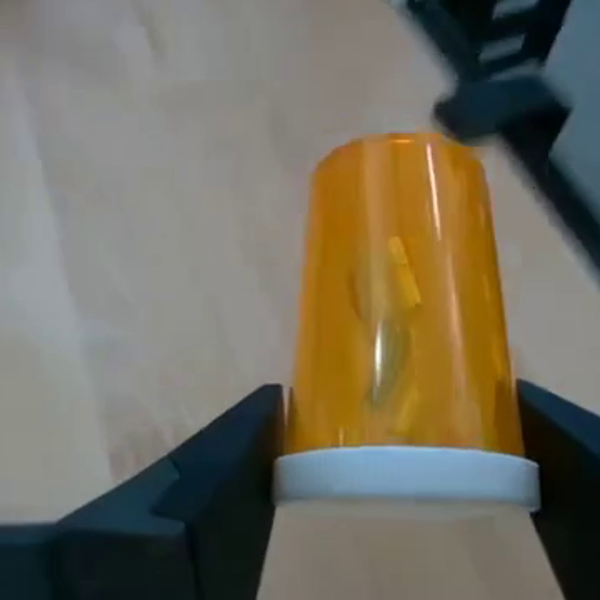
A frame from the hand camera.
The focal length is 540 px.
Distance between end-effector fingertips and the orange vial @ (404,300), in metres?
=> about 0.030 metres
